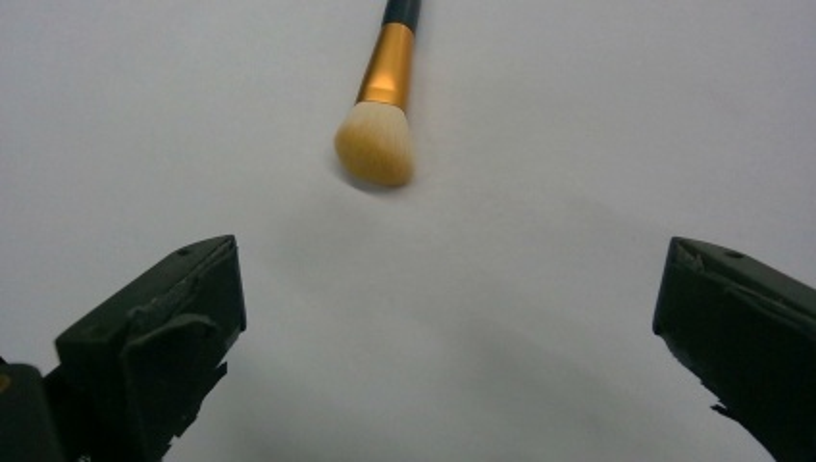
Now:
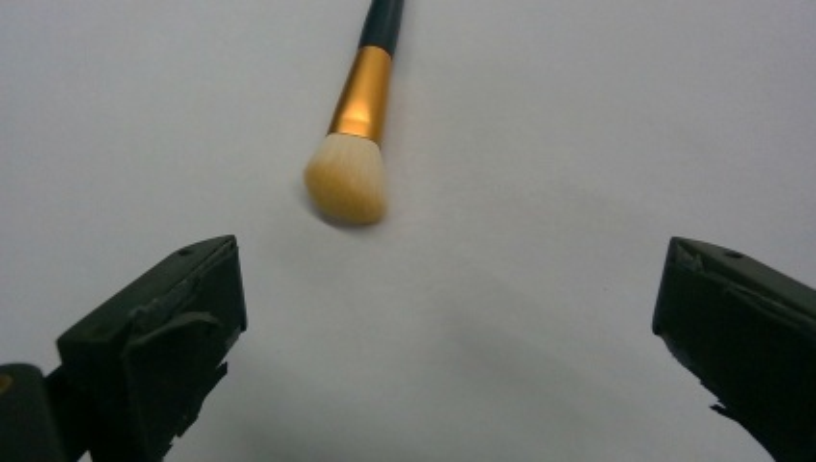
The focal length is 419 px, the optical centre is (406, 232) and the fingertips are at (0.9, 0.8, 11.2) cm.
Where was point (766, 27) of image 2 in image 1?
out of view
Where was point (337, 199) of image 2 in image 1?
[367, 160]
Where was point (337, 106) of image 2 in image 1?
[364, 78]
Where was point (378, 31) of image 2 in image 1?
[400, 10]
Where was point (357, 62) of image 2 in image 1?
[381, 38]
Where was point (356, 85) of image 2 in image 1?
[381, 58]
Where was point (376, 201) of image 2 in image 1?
[404, 161]
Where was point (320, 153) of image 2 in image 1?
[349, 119]
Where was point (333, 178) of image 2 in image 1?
[363, 139]
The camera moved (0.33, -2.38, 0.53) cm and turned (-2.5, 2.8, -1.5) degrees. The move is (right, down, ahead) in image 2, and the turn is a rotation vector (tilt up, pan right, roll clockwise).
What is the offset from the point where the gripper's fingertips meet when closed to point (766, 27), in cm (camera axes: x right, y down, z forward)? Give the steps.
Match in image 1: out of view, so can't triangulate
Depth: about 19.5 cm
Right of the camera: about 16.9 cm
Down from the camera: about -9.6 cm
Offset = (right, down, depth) - fingertips = (16.9, -9.6, 19.5) - (0.9, 0.8, 11.2) = (16.0, -10.4, 8.3) cm
Between the fingers? no
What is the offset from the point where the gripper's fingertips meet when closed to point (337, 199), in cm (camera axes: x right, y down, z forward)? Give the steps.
Match in image 1: (367, 160)
Lens distortion: small
With the camera's turn undone = (367, 160) rotated by (2.5, -2.8, 1.5) degrees = (348, 139)
Disparity in y = 139 - 199 = -60 px
Pixels from centre = 139 - 232 = -93 px
Depth = (focal length * move down - pixels from centre * move ahead) / disparity = (419 * (-2.38) - (-93) * 0.53) / (-60) = (-997.22 - (-49.29)) / (-60) = -947.93 / (-60) = 15.8 cm
Right of the camera = (x - centre x) * depth / focal length = (337 - 406) * 15.8 / 419 = -2.6 cm
Down from the camera = (y - centre y) * depth / focal length = (199 - 232) * 15.8 / 419 = -1.2 cm
Offset = (right, down, depth) - fingertips = (-2.6, -1.2, 15.8) - (0.9, 0.8, 11.2) = (-3.5, -2.0, 4.6) cm
Between the fingers? no
